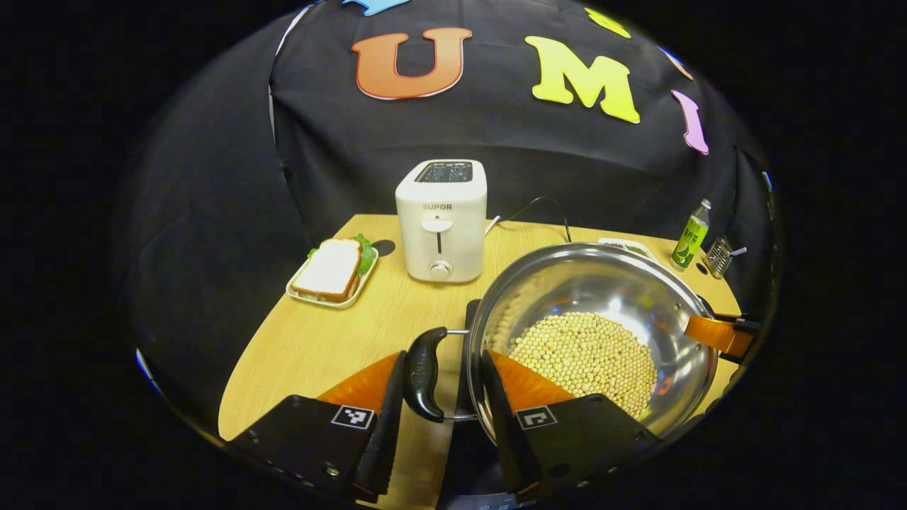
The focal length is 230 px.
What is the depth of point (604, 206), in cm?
55.0
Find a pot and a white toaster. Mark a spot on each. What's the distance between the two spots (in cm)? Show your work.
Pot: at (575, 277), depth ≈ 22.5 cm
White toaster: at (442, 190), depth ≈ 27.2 cm
Offset in the image plane ≈ 19.2 cm
Depth offset = 27.2 − 22.5 = 4.7 cm
Straight-line distance = √(offset in the image plane² + depth offset²) = √(19.2² + 4.7²) = 19.8 cm
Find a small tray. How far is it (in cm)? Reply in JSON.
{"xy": [294, 295], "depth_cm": 30.0}
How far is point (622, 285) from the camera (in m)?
0.21
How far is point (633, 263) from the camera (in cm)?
20.6
